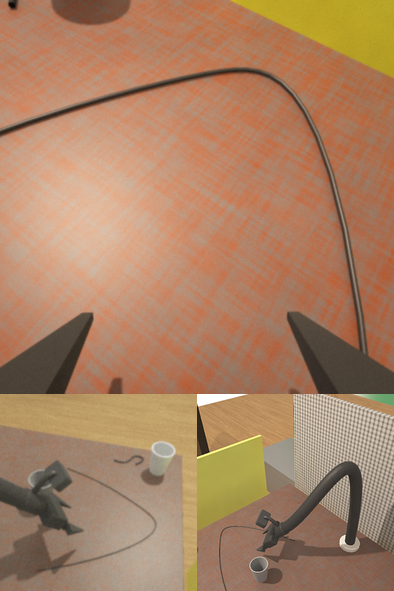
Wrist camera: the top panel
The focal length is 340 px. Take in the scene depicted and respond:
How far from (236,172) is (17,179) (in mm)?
150

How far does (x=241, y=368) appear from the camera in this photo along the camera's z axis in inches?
7.20

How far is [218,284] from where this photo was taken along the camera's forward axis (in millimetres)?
204

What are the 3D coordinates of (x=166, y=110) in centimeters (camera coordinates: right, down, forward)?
(-2.4, -6.9, 27.0)

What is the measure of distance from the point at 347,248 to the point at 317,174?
0.194 feet

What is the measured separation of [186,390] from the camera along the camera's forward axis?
0.17 metres

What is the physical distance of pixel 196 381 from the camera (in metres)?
0.18

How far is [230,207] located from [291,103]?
117 mm

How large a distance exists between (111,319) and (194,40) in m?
0.25

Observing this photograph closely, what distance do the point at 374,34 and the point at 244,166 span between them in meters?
0.48

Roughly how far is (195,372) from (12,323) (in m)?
0.10

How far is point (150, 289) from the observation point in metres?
0.20

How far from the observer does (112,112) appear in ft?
0.86

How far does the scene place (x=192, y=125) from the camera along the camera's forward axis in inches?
10.43

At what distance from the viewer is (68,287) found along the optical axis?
19.2 cm

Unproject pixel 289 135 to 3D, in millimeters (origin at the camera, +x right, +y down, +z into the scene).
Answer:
(72, -48, 271)

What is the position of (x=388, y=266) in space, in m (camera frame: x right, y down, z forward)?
(0.122, 0.045, 0.224)

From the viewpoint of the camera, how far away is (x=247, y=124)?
27.2cm
